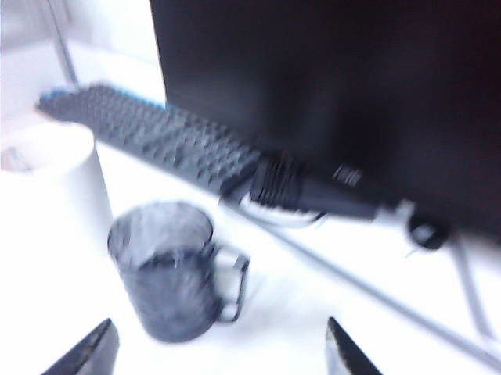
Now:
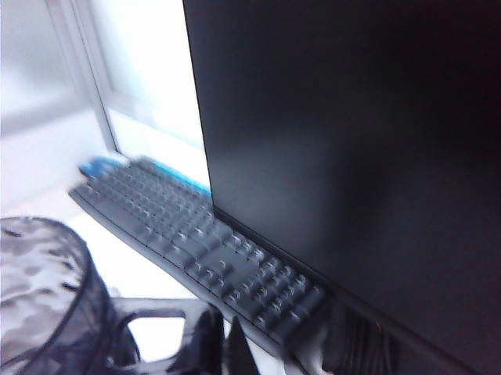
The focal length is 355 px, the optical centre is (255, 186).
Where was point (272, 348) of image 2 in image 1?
[211, 192]
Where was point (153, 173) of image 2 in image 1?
[111, 93]
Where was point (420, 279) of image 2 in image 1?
[300, 98]
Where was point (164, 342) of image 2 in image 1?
[127, 199]
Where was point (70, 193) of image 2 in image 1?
[34, 108]
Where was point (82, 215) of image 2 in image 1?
[47, 126]
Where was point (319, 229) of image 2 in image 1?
[240, 83]
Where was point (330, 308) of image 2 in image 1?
[256, 167]
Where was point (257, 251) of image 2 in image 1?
[202, 140]
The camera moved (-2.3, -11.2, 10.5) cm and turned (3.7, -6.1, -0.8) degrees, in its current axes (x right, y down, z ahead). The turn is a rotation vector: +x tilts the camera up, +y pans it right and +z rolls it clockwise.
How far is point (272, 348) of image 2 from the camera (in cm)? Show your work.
Match in image 1: (211, 192)
Lens distortion: small
Without the rotation = (211, 192) rotated by (-3.7, 6.1, 0.8) degrees = (249, 215)
Disparity in y = 215 − 348 = -133 px
Pixels from centre = 215 − 186 = 29 px
Depth = (focal length × move down − pixels from centre × move ahead) ÷ disparity = (355 × (-11.2) − 29 × 10.5) ÷ (-133) = (-3976 − 304.5) ÷ (-133) = -4280.5 ÷ (-133) = 32.2 cm
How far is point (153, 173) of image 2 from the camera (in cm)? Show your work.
Match in image 1: (111, 93)
Lens distortion: small
Without the rotation = (111, 93) rotated by (-3.7, 6.1, 0.8) degrees = (156, 118)
Disparity in y = 118 − 173 = -55 px
Pixels from centre = 118 − 186 = -68 px
Depth = (focal length × move down − pixels from centre × move ahead) ÷ disparity = (355 × (-11.2) − (-68) × 10.5) ÷ (-55) = (-3976 − (-714)) ÷ (-55) = -3262 ÷ (-55) = 59.3 cm
